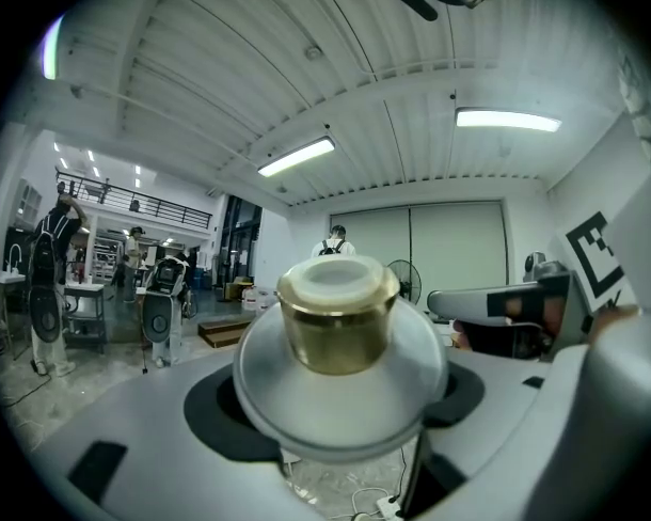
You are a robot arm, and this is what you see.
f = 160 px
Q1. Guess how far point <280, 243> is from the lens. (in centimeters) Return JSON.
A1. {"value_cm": 418.0}

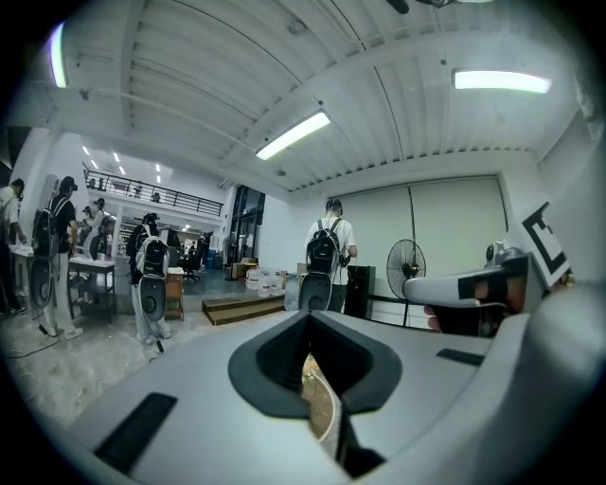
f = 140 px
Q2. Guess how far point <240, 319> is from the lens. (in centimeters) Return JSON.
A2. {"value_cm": 205.2}

